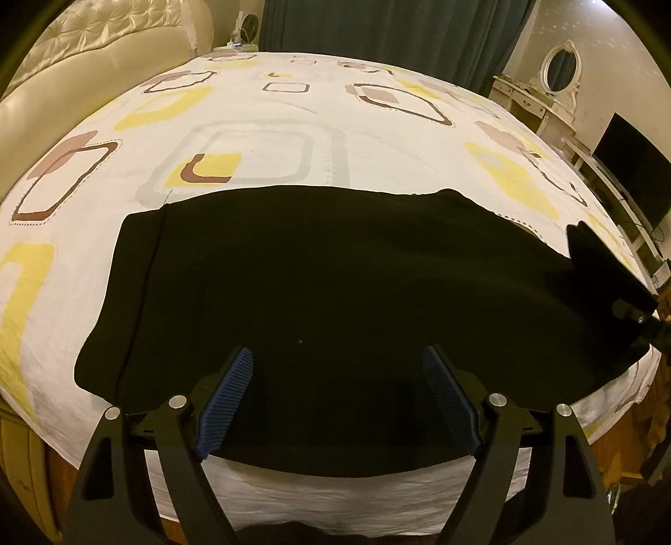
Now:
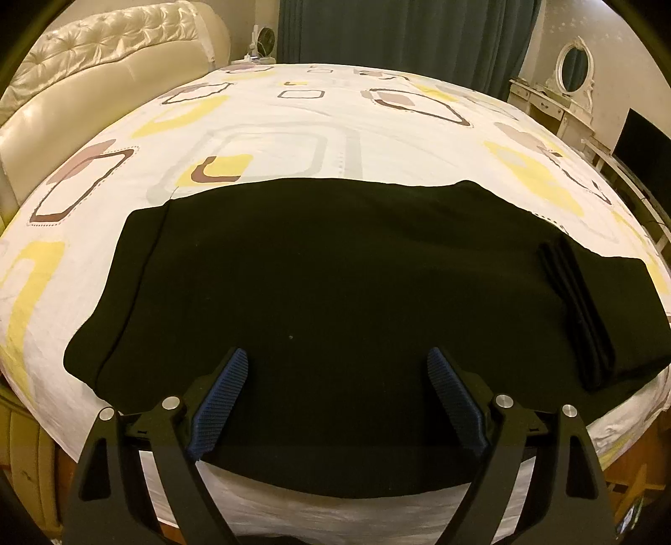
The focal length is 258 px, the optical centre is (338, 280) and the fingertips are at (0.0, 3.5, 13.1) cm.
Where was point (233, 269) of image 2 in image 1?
[238, 279]
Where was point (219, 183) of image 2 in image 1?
[212, 185]
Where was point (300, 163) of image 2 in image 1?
[289, 165]
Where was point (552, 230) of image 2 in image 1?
[527, 235]
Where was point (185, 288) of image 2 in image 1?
[193, 298]
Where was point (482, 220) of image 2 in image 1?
[462, 229]
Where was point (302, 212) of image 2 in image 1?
[298, 222]
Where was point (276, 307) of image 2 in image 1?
[281, 314]
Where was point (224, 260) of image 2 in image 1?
[228, 269]
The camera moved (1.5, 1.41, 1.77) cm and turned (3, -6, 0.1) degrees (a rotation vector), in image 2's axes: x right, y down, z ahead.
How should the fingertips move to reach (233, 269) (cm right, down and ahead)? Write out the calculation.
Same point in image 1: (238, 279)
Lens distortion: small
Corrected for the turn = (238, 279) rotated by (-3, 6, -0.1) degrees = (268, 292)
Shift in x = 268 - 233 = 35 px
Pixels from centre = 268 - 338 = -70 px
Depth = (focal length * move right - pixels from centre * move ahead) / shift = (258 * 1.5 - (-70) * 1.77) / 35 = (387 - (-123.9)) / 35 = 510.9 / 35 = 14.6 cm
Right of the camera ~ -6.3 cm
Down from the camera ~ -0.6 cm
Offset = (right, down, depth) - fingertips = (-6.3, -0.6, 14.6) - (0.0, 3.5, 13.1) = (-6.3, -4.1, 1.5) cm
Between the fingers? no
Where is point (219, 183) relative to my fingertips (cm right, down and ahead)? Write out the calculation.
Same point in image 1: (212, 185)
Lens distortion: too large to triangulate
Estimated depth ~ 24.2 cm
Right of the camera ~ -12.8 cm
Down from the camera ~ -10.4 cm
Offset = (right, down, depth) - fingertips = (-12.8, -10.4, 24.2) - (0.0, 3.5, 13.1) = (-12.8, -13.9, 11.1) cm
Between the fingers? no
